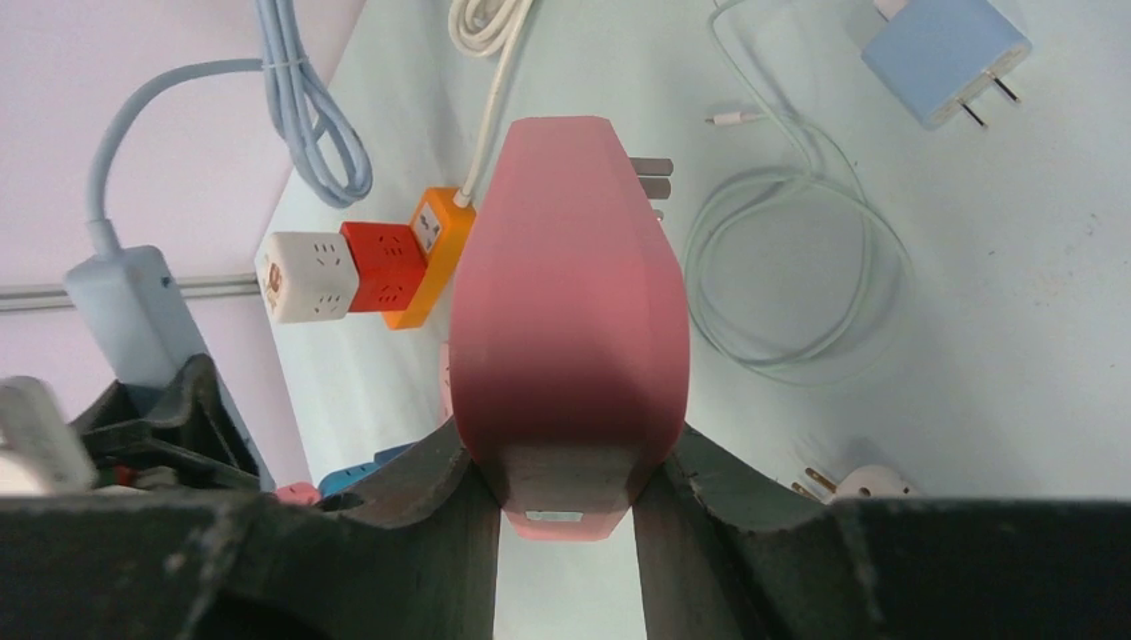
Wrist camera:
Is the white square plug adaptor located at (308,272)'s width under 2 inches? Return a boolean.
False

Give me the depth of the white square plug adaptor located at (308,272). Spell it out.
Seventeen inches.

